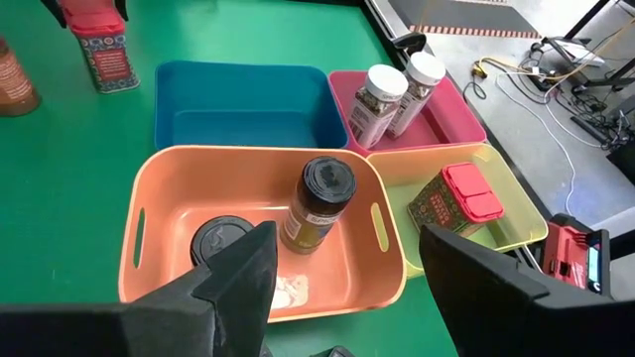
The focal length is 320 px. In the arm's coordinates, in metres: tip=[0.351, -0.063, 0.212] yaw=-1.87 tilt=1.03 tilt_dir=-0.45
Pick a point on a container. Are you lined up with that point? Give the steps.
Container: at (228, 104)
Going straight down, the gripper lands at: (271, 348)
Gap right in the picture ≈ -0.083 m
Gap up in the picture ≈ 0.263 m
Picture right, in the arm's axes = (cos(yaw), sin(yaw)) = (cos(-1.87), sin(-1.87)) = (-0.295, -0.956)
Picture up, in the arm's axes = (-sin(yaw), cos(yaw)) = (0.956, -0.295)
Move = gap right * picture right + gap up * picture up = -0.083 * (-0.295, -0.956) + 0.263 * (0.956, -0.295) = (0.276, 0.002) m
Target = tip + move = (0.351, -0.063) + (0.276, 0.002) = (0.627, -0.061) m
Distance to move = sqrt(0.276^2 + 0.002^2) = 0.276 m
Lined up (within 0.02 m)? 0.276 >= 0.02, so no
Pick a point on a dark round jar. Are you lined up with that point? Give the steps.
Dark round jar: at (327, 184)
Going straight down, the gripper lands at: (271, 348)
Gap right in the picture ≈ 0.019 m
Gap up in the picture ≈ 0.097 m
Picture right, in the arm's axes = (cos(yaw), sin(yaw)) = (cos(-1.87), sin(-1.87)) = (-0.295, -0.956)
Picture up, in the arm's axes = (-sin(yaw), cos(yaw)) = (0.956, -0.295)
Move = gap right * picture right + gap up * picture up = 0.019 * (-0.295, -0.956) + 0.097 * (0.956, -0.295) = (0.087, -0.047) m
Target = tip + move = (0.351, -0.063) + (0.087, -0.047) = (0.438, -0.110) m
Distance to move = sqrt(0.087^2 + (-0.047)^2) = 0.099 m
Lined up (within 0.02 m)? 0.099 >= 0.02, so no
